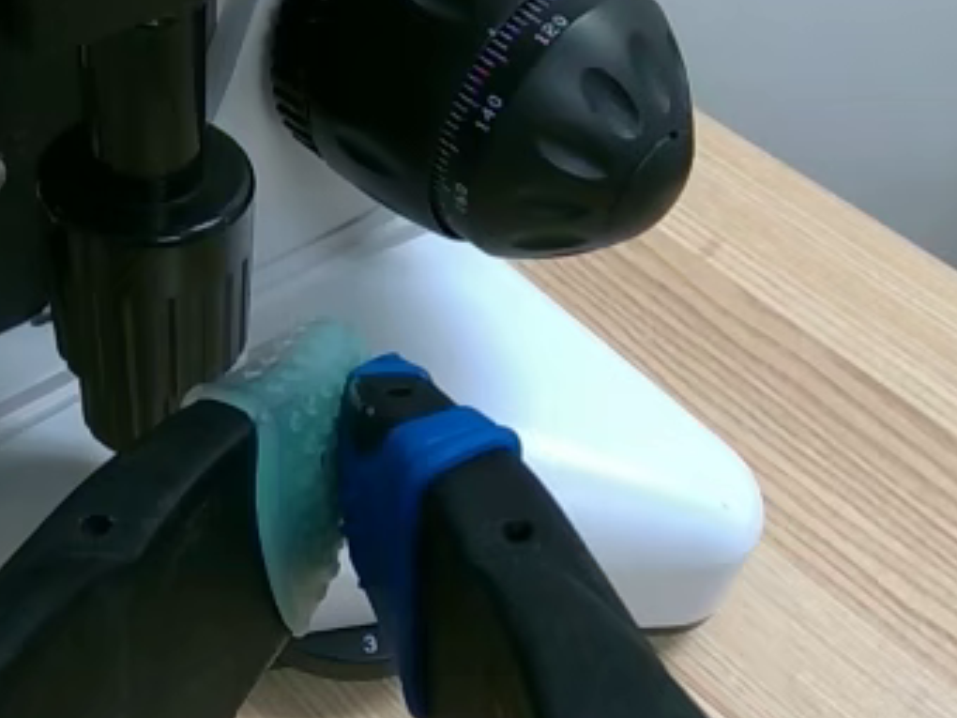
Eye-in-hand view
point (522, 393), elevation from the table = 5.5 cm
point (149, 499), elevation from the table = 14.1 cm
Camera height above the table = 21.7 cm
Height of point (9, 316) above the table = 7.7 cm
